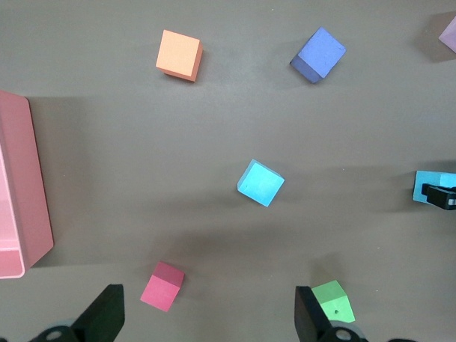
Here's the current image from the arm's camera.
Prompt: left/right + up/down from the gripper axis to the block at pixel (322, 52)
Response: Right 16.3 centimeters, up 24.9 centimeters.

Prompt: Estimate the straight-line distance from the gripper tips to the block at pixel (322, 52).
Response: 44.6 centimeters.

